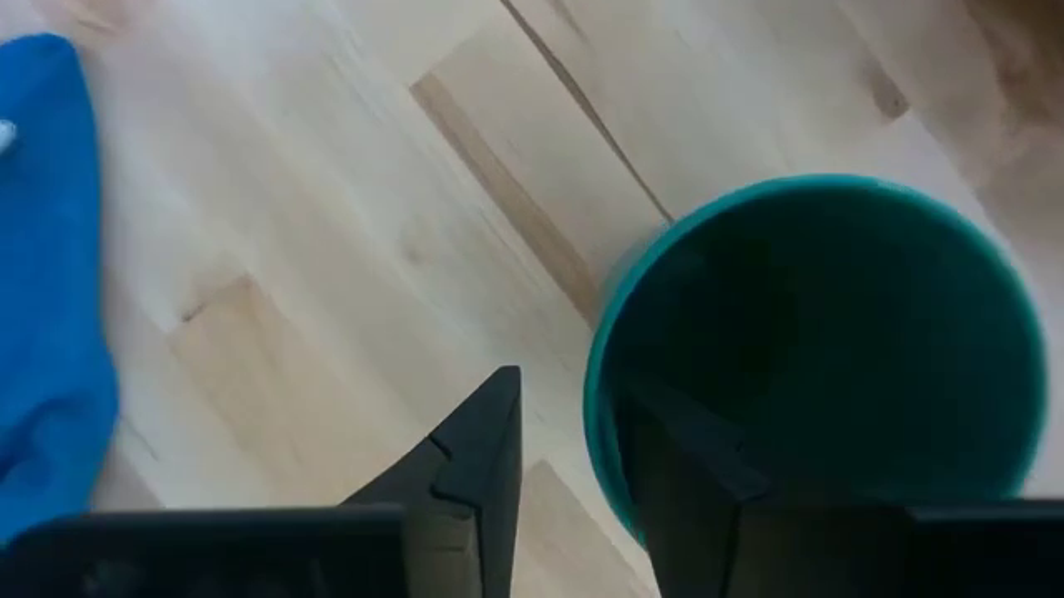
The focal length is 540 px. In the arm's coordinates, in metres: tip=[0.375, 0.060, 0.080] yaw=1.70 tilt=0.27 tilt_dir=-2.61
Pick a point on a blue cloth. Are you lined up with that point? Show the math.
Blue cloth: at (57, 372)
Going straight down, the gripper lands at: (585, 320)
Gap right in the image ≈ -0.188 m
Gap up in the image ≈ -0.018 m
Image right, in the arm's axes = (cos(yaw), sin(yaw)) = (cos(1.70), sin(1.70)) = (-0.129, 0.992)
Image up, in the arm's axes = (-sin(yaw), cos(yaw)) = (-0.992, -0.129)
Move = gap right * image right + gap up * image up = -0.188 * (-0.129, 0.992) + (-0.018) * (-0.992, -0.129) = (0.042, -0.184) m
Target = tip + move = (0.375, 0.060) + (0.042, -0.184) = (0.417, -0.124) m
Length of the move = sqrt(0.042^2 + (-0.184)^2) = 0.189 m
Lined up (within 0.02 m)? 0.189 >= 0.02, so no
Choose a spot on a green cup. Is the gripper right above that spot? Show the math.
Green cup: at (822, 306)
Going straight down, the gripper lands at: (585, 320)
Gap right in the image ≈ 0.067 m
Gap up in the image ≈ 0.011 m
Image right, in the arm's axes = (cos(yaw), sin(yaw)) = (cos(1.70), sin(1.70)) = (-0.129, 0.992)
Image up, in the arm's axes = (-sin(yaw), cos(yaw)) = (-0.992, -0.129)
Move = gap right * image right + gap up * image up = 0.067 * (-0.129, 0.992) + 0.011 * (-0.992, -0.129) = (-0.020, 0.065) m
Target = tip + move = (0.375, 0.060) + (-0.020, 0.065) = (0.355, 0.125) m
Length of the move = sqrt((-0.020)^2 + 0.065^2) = 0.068 m
Lined up (within 0.02 m)? 0.068 >= 0.02, so no
